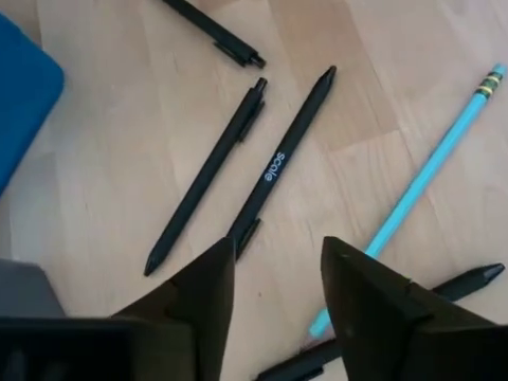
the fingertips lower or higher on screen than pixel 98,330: higher
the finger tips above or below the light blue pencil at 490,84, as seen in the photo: below
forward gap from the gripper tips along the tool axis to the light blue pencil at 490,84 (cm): 9.5
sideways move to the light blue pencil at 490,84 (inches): right 4.7
